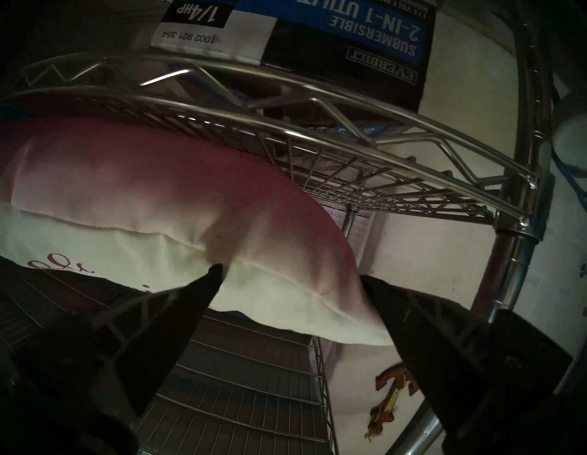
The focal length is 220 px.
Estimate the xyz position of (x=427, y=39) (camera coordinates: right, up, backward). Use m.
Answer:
(0.099, 0.136, -0.133)

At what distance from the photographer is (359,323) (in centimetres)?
10.2

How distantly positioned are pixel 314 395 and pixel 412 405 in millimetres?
599

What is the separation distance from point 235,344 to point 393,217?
0.514 metres

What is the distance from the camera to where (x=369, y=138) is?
97 mm

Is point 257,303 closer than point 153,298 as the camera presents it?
No

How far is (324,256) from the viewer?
0.109 meters

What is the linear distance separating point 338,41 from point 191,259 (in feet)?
0.544

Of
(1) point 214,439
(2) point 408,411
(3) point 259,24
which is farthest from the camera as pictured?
(2) point 408,411

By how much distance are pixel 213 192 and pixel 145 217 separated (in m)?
0.037

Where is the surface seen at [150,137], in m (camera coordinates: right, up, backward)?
(-0.081, 0.050, -0.117)

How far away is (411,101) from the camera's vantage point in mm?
139

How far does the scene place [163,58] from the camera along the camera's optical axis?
3.70 inches

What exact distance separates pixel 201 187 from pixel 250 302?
0.066 m

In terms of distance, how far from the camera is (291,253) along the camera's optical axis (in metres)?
0.104

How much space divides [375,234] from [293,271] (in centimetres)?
56.6

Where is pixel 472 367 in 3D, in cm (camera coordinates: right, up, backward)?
(4.8, -3.7, -4.8)

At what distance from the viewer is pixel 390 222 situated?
0.612 meters

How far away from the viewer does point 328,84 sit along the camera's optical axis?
94 mm

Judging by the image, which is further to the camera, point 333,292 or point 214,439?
point 214,439

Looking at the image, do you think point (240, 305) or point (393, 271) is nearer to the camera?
point (240, 305)

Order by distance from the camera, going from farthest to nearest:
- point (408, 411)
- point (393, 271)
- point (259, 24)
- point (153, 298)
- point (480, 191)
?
point (408, 411) > point (393, 271) > point (259, 24) > point (480, 191) > point (153, 298)

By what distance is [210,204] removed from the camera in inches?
4.27
